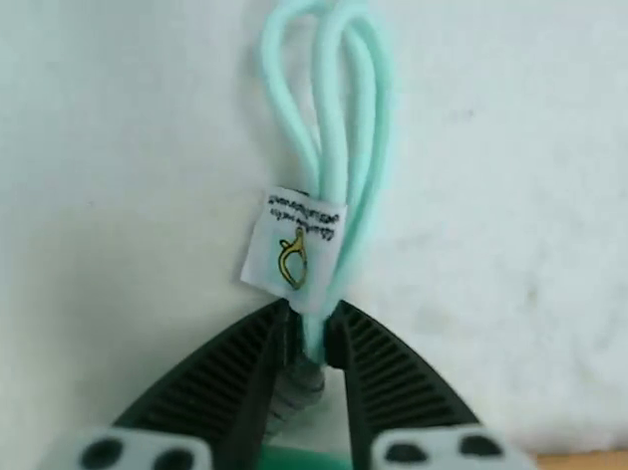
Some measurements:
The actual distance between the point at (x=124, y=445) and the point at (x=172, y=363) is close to 0.080 metres.
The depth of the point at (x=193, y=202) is 0.143 metres.
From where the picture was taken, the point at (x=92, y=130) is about 0.145 metres away.
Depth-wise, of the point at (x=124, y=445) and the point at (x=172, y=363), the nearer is the point at (x=124, y=445).
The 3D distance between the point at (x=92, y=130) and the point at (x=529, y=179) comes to 0.133 metres.
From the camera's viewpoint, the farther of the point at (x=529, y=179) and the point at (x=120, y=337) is the point at (x=120, y=337).
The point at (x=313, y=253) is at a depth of 0.123 metres.
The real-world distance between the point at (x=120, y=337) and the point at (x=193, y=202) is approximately 0.055 metres.
